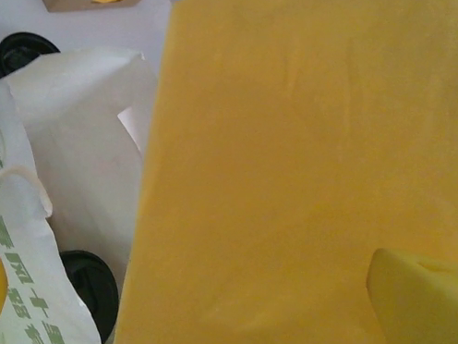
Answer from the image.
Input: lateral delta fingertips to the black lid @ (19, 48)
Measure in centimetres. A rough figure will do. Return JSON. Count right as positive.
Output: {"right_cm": -21}
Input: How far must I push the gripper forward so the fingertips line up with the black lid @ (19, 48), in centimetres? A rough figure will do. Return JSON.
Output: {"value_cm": 39}
